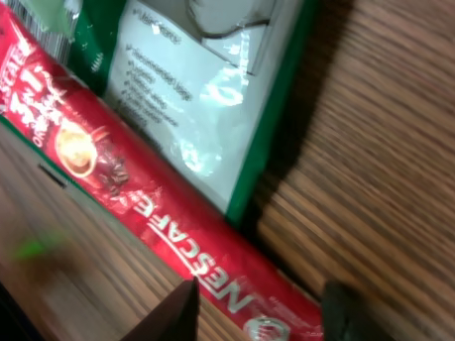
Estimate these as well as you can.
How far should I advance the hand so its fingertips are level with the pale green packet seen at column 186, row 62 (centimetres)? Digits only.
2.0
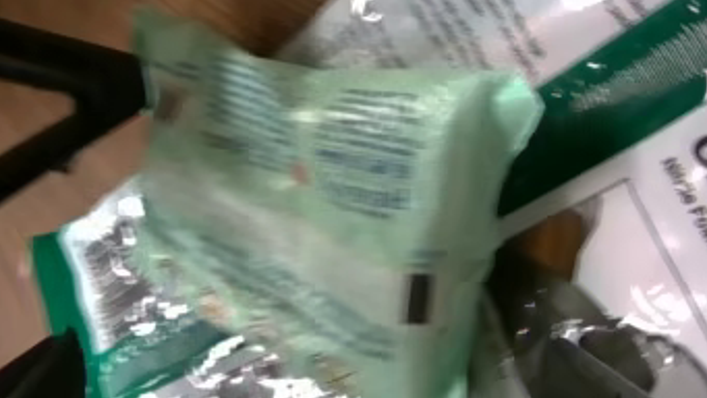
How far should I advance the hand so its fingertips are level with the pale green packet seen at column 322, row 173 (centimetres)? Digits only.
5.6
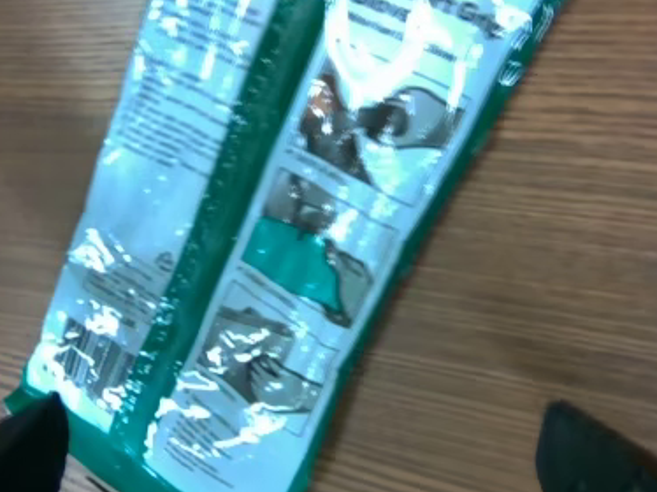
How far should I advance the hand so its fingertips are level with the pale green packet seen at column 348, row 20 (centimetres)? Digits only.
12.7
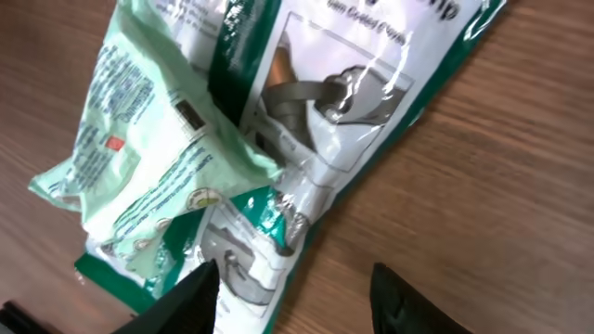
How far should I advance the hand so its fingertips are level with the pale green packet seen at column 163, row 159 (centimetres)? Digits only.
2.1
